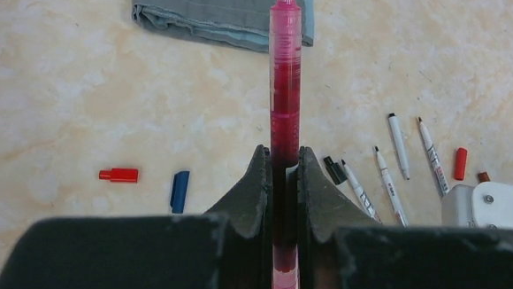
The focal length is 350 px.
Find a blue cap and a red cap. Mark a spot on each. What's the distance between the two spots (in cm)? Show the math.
Blue cap: pixel (180, 177), depth ≈ 34.3 cm
Red cap: pixel (116, 175), depth ≈ 32.7 cm
Difference across the image ≈ 5.7 cm
Depth difference = 34.3 - 32.7 = 1.6 cm
Straight-line distance = sqrt(difference across the image^2 + depth difference^2) = sqrt(5.7^2 + 1.6^2) = 5.9 cm
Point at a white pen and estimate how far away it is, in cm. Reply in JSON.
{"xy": [386, 181], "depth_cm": 40.8}
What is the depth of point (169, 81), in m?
0.381
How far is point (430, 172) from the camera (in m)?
0.437
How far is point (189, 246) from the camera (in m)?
0.033
